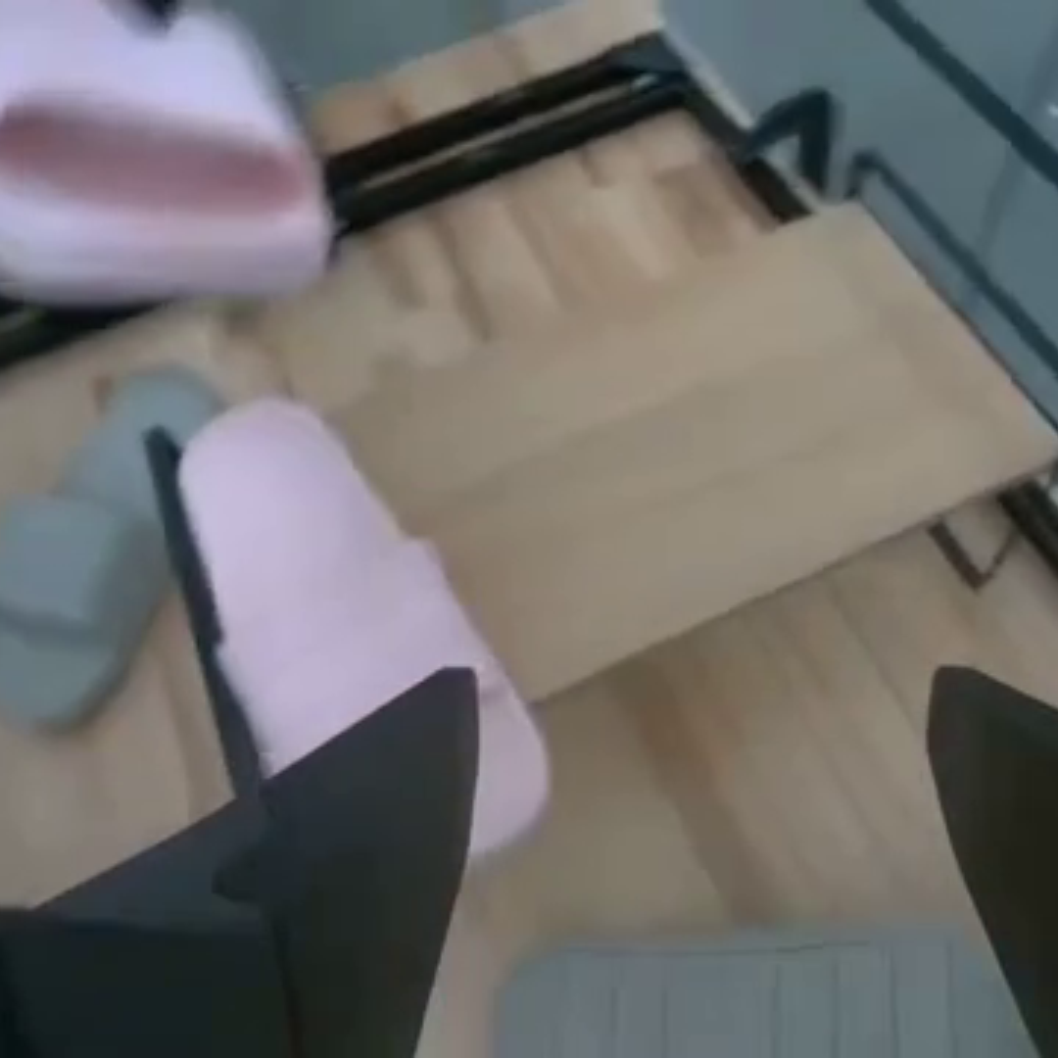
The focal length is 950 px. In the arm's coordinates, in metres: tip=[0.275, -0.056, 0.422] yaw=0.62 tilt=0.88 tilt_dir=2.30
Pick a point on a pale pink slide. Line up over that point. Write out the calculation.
Pale pink slide: at (345, 621)
Where the gripper would land: (750, 976)
Error right in the image: about -0.151 m
Error up in the image: about 0.117 m
Image right, in the arm's axes = (cos(yaw), sin(yaw)) = (cos(0.62), sin(0.62)) = (0.814, 0.581)
Image up, in the arm's axes = (-sin(yaw), cos(yaw)) = (-0.581, 0.814)
Move = error right * image right + error up * image up = -0.151 * (0.814, 0.581) + 0.117 * (-0.581, 0.814) = (-0.191, 0.008) m
New position = tip + move = (0.275, -0.056) + (-0.191, 0.008) = (0.084, -0.048) m
Distance to move = sqrt((-0.191)^2 + 0.008^2) = 0.191 m
Lined up to begin with (within 0.02 m)? 0.191 >= 0.02, so no
